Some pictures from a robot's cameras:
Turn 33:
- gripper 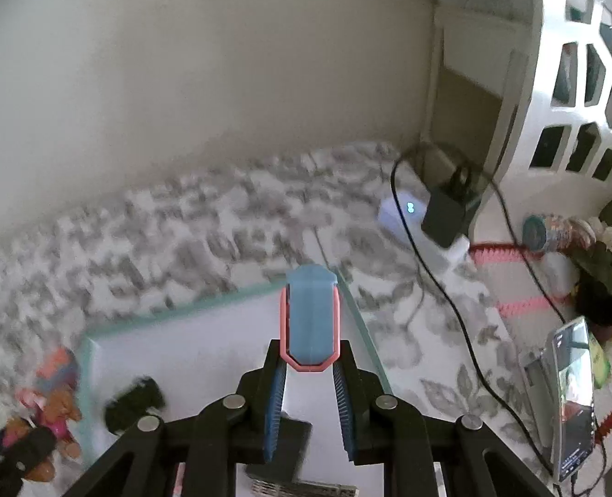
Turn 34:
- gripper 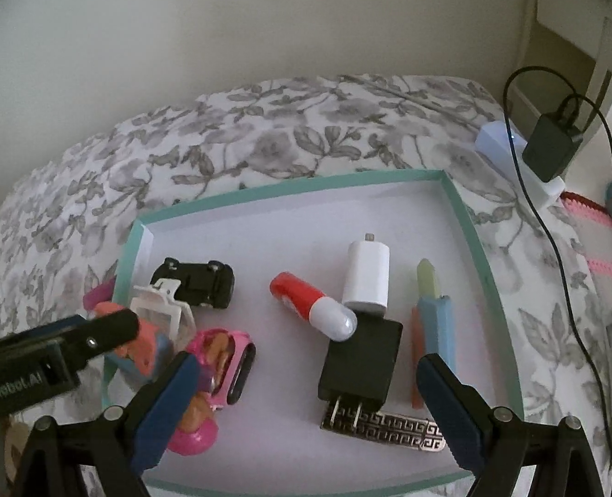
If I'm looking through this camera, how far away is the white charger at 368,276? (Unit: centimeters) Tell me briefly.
Somewhere near 16.7 centimeters.
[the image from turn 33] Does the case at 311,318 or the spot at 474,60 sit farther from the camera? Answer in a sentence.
The spot at 474,60 is further away.
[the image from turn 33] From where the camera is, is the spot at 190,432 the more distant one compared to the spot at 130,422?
nope
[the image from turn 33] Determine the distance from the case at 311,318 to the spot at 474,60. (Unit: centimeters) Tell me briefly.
Best guess: 45.8 centimeters.
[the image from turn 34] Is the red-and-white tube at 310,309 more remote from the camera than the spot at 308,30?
nope
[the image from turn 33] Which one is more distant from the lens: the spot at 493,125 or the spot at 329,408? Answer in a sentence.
The spot at 493,125 is further.
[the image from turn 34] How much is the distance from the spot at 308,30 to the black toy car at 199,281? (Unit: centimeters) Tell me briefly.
Looks like 44.3 centimeters.
